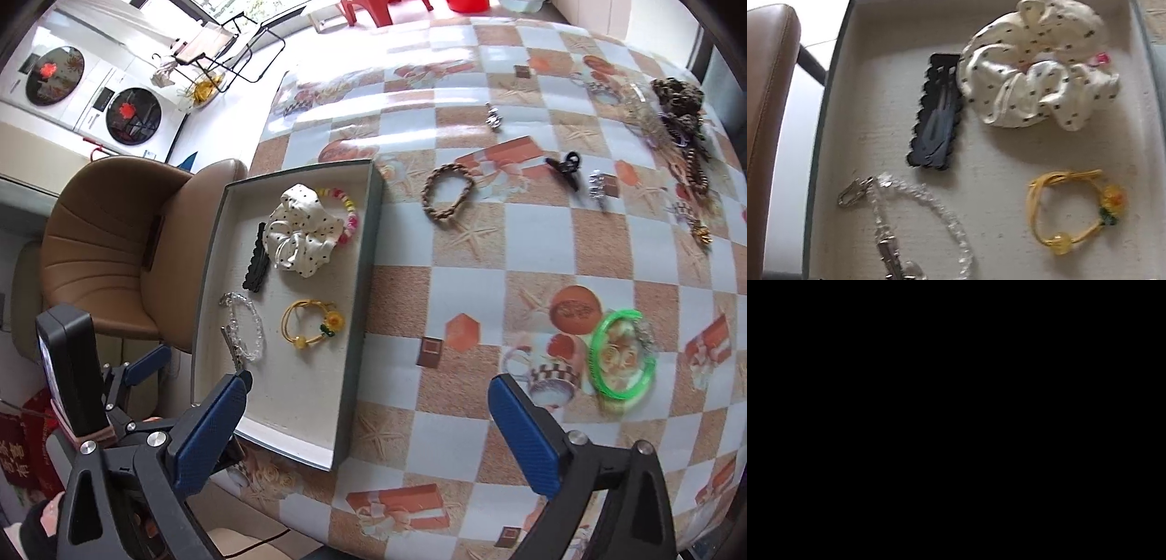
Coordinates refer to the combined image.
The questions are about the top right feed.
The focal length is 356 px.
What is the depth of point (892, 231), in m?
0.215
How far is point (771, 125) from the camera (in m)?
0.430
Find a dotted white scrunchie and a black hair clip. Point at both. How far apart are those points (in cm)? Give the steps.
Dotted white scrunchie: at (1038, 63), depth ≈ 20.1 cm
Black hair clip: at (937, 112), depth ≈ 22.6 cm
Gap in the image plane ≈ 6.7 cm
Depth gap = 22.6 - 20.1 = 2.5 cm
Straight-line distance = √(gap in the image plane² + depth gap²) = √(6.7² + 2.5²) = 7.2 cm
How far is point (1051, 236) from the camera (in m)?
0.205
